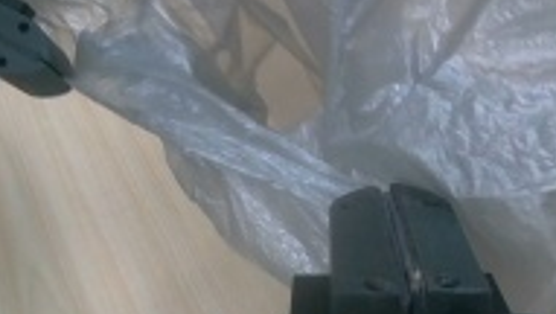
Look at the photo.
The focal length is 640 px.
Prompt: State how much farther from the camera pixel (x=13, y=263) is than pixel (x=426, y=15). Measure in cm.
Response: 21.6 centimeters.

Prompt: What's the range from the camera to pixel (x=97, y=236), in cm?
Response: 35.6 centimeters.

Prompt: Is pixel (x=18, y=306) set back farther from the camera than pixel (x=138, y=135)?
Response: No.

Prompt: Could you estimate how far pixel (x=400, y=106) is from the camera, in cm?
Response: 13.2 centimeters.

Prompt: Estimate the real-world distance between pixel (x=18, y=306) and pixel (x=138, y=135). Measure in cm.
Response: 12.1 centimeters.

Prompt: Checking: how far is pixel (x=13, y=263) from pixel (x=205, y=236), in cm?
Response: 11.6 centimeters.

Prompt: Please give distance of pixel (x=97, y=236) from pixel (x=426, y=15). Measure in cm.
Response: 26.0 centimeters.

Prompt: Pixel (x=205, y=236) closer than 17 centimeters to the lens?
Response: No.

